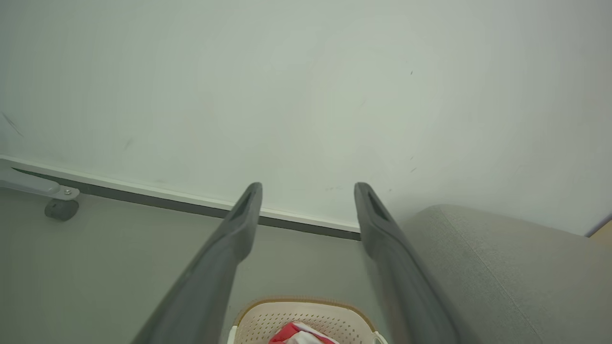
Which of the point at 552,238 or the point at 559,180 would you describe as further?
the point at 559,180

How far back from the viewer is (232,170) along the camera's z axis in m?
0.636

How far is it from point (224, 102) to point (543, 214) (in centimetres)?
128.0

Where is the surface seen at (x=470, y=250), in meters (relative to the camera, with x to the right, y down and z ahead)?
(0.370, 0.153, 0.522)

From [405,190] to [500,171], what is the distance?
1.098 feet

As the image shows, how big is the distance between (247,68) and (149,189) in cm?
42.9

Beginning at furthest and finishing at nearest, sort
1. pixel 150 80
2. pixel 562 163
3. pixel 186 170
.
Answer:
pixel 562 163
pixel 186 170
pixel 150 80

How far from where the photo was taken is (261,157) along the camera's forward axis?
2.049 feet

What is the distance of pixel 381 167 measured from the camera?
2.268ft

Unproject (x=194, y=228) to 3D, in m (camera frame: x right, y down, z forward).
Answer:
(-0.331, 0.131, 0.668)

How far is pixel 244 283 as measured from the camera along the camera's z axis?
59.4 centimetres

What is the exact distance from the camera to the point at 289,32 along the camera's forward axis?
1.543 ft

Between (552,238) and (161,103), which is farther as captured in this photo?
(552,238)

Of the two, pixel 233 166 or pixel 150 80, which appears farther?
pixel 233 166

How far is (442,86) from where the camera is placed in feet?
1.884

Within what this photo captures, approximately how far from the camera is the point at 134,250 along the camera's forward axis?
0.554 m

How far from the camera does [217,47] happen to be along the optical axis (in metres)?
0.468

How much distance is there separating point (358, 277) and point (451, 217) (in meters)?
0.329

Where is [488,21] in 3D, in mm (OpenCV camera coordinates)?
(406, -368, 497)

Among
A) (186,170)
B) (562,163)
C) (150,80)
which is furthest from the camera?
(562,163)

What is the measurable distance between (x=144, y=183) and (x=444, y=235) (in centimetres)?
80.5

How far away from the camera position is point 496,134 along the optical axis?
0.672 meters

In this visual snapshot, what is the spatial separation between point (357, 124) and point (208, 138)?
38.2cm
